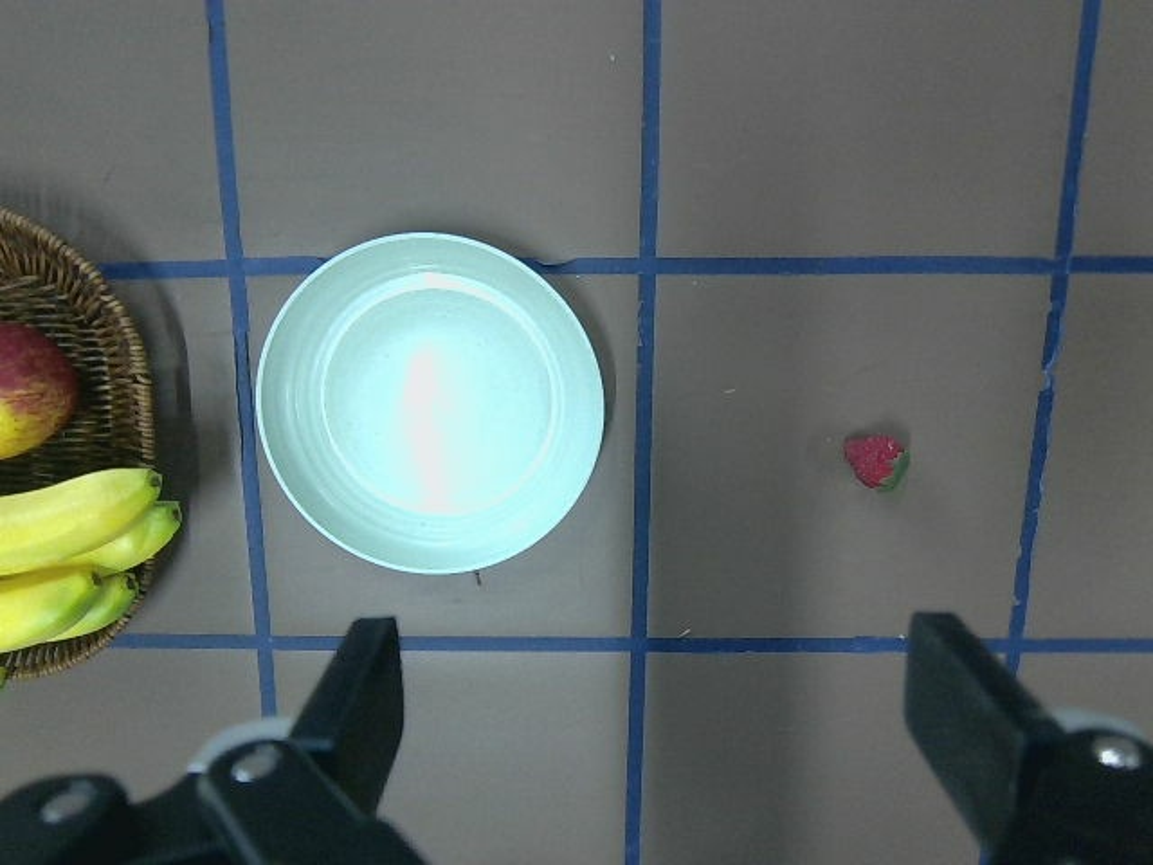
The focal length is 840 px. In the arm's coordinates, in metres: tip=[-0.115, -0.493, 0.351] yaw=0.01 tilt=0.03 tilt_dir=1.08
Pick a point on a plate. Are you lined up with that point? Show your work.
Plate: at (429, 395)
Going straight down, the gripper lands at: (616, 388)
Error right in the picture: about -0.109 m
Error up in the picture: about -0.001 m
Picture right, in the arm's axes = (cos(yaw), sin(yaw)) = (cos(0.01), sin(0.01)) = (1.000, 0.010)
Picture up, in the arm's axes = (-sin(yaw), cos(yaw)) = (-0.010, 1.000)
Move = error right * picture right + error up * picture up = -0.109 * (1.000, 0.010) + (-0.001) * (-0.010, 1.000) = (-0.109, -0.002) m
Goal = tip + move = (-0.115, -0.493) + (-0.109, -0.002) = (-0.224, -0.495) m
Length of the move = sqrt((-0.109)^2 + (-0.002)^2) = 0.109 m
Lined up (within 0.02 m)? 0.109 >= 0.02, so no
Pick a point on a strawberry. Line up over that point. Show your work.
Strawberry: at (878, 458)
Going straight down, the gripper lands at: (616, 388)
Error right in the picture: about 0.149 m
Error up in the picture: about -0.040 m
Picture right, in the arm's axes = (cos(yaw), sin(yaw)) = (cos(0.01), sin(0.01)) = (1.000, 0.010)
Picture up, in the arm's axes = (-sin(yaw), cos(yaw)) = (-0.010, 1.000)
Move = error right * picture right + error up * picture up = 0.149 * (1.000, 0.010) + (-0.040) * (-0.010, 1.000) = (0.149, -0.039) m
Goal = tip + move = (-0.115, -0.493) + (0.149, -0.039) = (0.034, -0.532) m
Length of the move = sqrt(0.149^2 + (-0.039)^2) = 0.154 m
Already lined up (within 0.02 m)? 0.154 >= 0.02, so no
